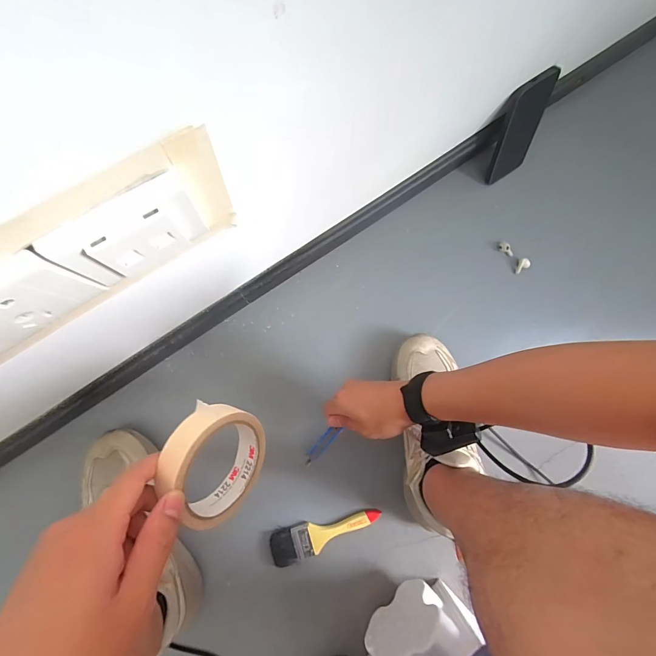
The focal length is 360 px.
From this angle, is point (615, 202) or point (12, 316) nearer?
point (12, 316)

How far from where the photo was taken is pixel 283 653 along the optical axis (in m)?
0.55

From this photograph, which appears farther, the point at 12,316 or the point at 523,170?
the point at 523,170

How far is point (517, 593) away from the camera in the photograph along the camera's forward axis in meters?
0.21

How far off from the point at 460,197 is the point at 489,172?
0.06 meters

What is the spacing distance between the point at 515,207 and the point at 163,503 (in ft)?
3.50

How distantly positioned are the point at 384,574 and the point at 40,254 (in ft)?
2.00

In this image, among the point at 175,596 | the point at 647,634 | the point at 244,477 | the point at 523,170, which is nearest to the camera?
the point at 647,634

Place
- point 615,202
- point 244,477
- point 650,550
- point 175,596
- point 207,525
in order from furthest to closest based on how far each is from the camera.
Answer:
point 615,202 > point 175,596 > point 244,477 > point 207,525 > point 650,550

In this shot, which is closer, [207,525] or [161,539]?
[161,539]

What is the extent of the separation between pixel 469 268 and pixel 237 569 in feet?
2.08

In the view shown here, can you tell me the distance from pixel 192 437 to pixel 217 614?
0.45 metres

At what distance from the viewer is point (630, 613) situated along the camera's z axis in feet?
0.50

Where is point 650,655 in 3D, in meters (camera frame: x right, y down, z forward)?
(0.124, 0.125, 0.137)

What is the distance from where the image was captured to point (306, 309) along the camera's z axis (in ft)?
1.92

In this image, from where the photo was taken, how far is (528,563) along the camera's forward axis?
21.9 cm

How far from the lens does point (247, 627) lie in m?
0.55

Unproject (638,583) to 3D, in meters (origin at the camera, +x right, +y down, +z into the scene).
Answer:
(0.140, 0.115, 0.162)

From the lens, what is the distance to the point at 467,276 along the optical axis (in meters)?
0.65

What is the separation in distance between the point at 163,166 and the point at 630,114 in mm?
1009

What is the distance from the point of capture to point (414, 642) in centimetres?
46.2

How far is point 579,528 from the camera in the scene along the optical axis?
0.700 feet

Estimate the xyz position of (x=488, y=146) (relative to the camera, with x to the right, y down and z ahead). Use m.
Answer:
(0.251, -0.284, 0.562)
